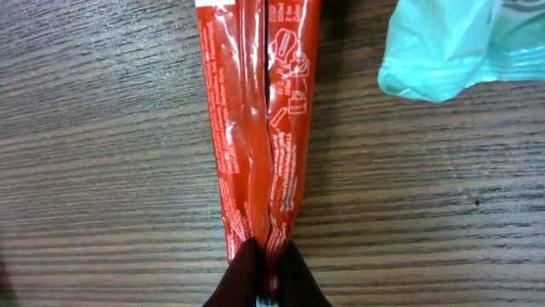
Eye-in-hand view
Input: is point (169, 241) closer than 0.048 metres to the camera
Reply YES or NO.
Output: NO
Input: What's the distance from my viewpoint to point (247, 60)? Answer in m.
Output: 0.065 metres
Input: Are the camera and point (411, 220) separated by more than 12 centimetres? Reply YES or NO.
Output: NO
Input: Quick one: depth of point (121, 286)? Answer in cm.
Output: 12.9 centimetres
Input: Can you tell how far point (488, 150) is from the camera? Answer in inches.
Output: 2.8 inches
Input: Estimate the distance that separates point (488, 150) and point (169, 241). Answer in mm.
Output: 111 millimetres
